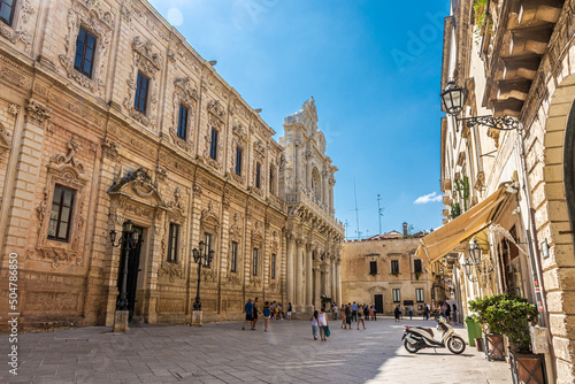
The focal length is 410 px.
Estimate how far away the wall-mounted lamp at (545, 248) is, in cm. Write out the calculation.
Edges: (544, 238), (546, 258)
Actual size ≈ 26.7 cm
Apparent size = √((546 - 544)² + (258 - 238)²) = 20 px
Depth = focal length · actual size / apparent size = 410 · 26.7 / 20 = 547.4 cm
